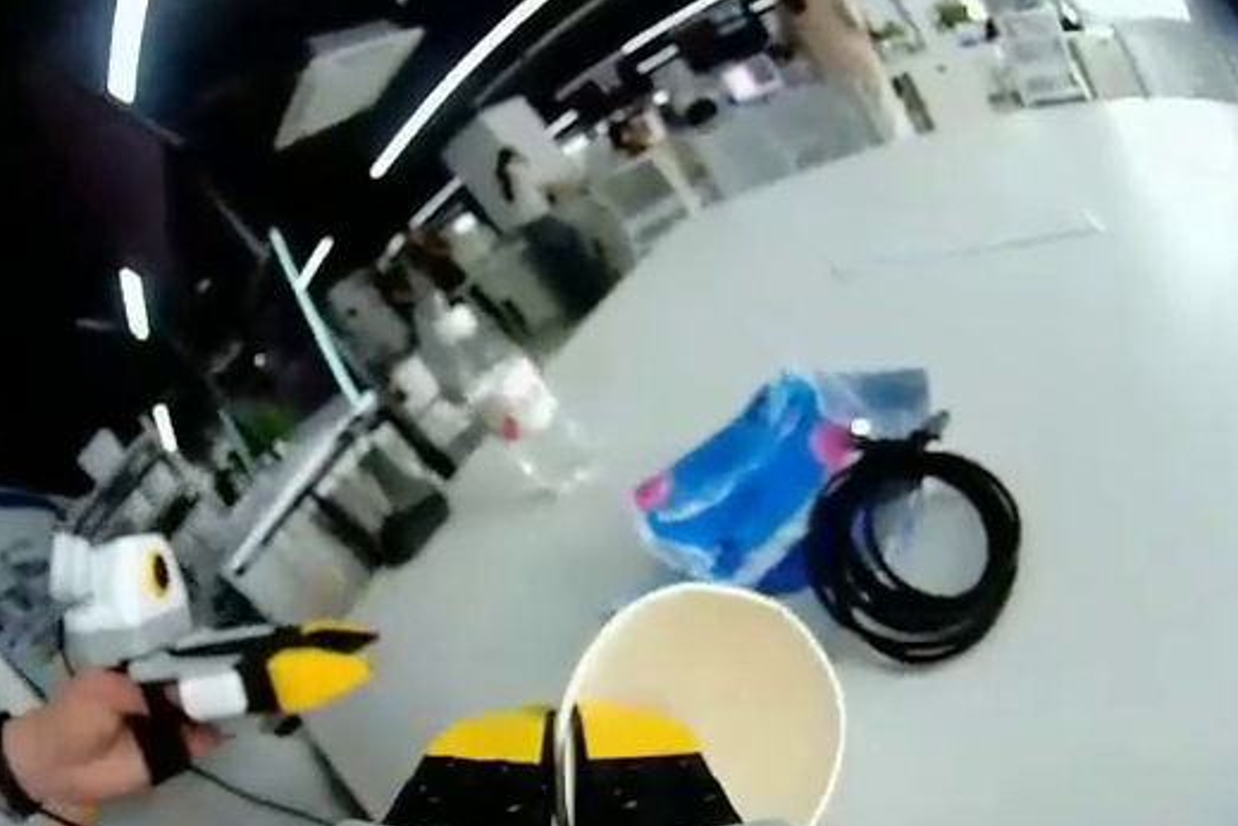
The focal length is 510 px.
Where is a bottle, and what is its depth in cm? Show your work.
Location: (509, 395)
Edges: (441, 313), (580, 480)
Apparent span = √((580 - 441)² + (480 - 313)²) = 217 px
Physical span ≈ 17.7 cm
Depth = focal length · physical span / apparent span = 510 · 17.7 / 217 = 41.6 cm
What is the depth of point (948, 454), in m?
0.184
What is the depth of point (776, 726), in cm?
11.0
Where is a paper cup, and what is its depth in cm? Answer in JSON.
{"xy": [716, 657], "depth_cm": 11.7}
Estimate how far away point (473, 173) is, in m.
3.568
